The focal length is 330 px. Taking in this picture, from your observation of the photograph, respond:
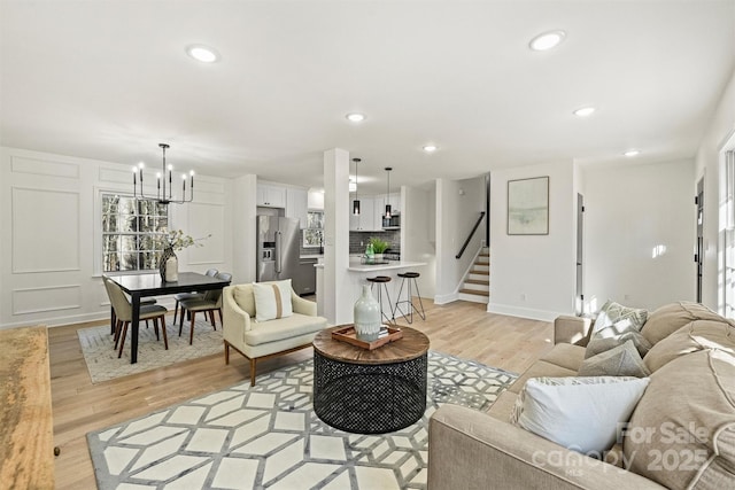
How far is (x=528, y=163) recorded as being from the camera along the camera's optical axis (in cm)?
520

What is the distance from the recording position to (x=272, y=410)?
95.8 inches

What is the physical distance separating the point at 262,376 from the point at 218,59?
2.55 metres

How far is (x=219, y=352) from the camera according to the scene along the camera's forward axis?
12.0 feet

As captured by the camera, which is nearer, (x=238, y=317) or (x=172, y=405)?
(x=172, y=405)

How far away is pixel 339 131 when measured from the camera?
3654mm

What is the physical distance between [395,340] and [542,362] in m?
0.99

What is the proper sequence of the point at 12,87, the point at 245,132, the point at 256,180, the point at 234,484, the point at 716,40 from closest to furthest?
the point at 234,484 → the point at 716,40 → the point at 12,87 → the point at 245,132 → the point at 256,180

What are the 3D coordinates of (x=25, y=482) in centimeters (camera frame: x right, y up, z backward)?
(-76, -53, -75)

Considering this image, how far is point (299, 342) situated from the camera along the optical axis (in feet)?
10.3

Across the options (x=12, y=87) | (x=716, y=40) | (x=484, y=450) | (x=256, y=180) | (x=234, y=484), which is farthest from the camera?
(x=256, y=180)

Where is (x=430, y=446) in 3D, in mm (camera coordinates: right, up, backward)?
(230, -744, -1227)

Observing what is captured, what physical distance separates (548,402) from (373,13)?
1944 mm

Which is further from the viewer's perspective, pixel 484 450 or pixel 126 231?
pixel 126 231

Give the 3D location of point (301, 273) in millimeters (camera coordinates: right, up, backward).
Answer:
(-1394, -606, -7039)

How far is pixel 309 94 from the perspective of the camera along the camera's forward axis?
2756mm

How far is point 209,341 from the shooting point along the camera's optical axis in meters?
4.04

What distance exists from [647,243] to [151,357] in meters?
7.10

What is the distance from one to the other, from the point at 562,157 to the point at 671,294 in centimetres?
281

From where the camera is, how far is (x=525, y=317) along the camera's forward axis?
5.38 meters

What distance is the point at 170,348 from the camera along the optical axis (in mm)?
3777

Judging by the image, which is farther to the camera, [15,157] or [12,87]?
[15,157]

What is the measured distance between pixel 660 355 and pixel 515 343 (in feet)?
9.00
